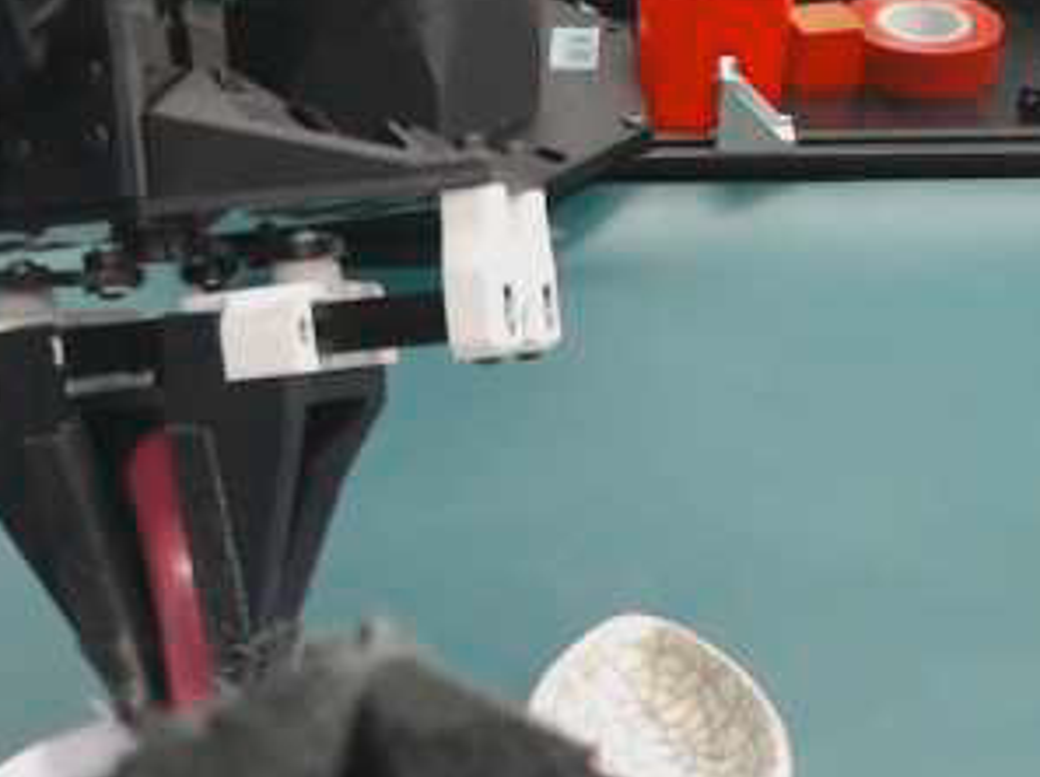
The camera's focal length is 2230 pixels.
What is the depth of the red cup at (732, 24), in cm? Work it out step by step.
Real span ≈ 5.8 cm
Opposite edges: (639, 24), (789, 24)
Span in pixels = 789 - 639 = 150 px
Depth = focal length · real span / span in pixels = 2230 · 5.8 / 150 = 86.2 cm
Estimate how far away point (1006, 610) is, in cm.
62.2
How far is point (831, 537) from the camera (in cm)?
65.4
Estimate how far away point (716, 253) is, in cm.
80.1
